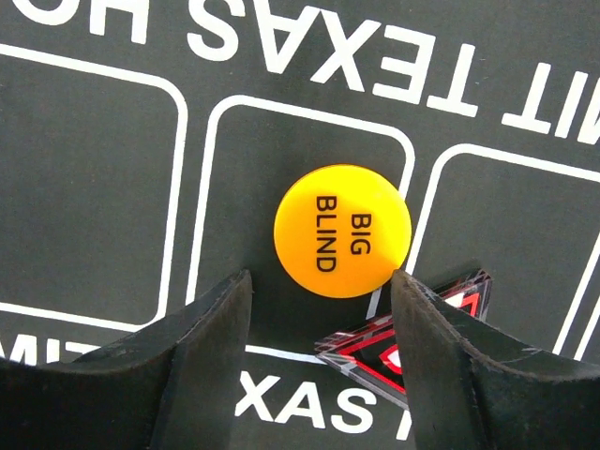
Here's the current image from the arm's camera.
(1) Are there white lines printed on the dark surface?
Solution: Yes, white lines form rounded outlines on it.
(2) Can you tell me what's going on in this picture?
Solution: Two dark gripper fingers reach over a dark poker mat with white lettering and outlines, where a round yellow button and a black, red and white triangular piece are lying.
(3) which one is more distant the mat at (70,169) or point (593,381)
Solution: mat at (70,169)
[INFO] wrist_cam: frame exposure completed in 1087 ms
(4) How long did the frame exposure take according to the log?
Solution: The log says it took 1087 ms.
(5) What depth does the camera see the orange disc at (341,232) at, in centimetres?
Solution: 13.8
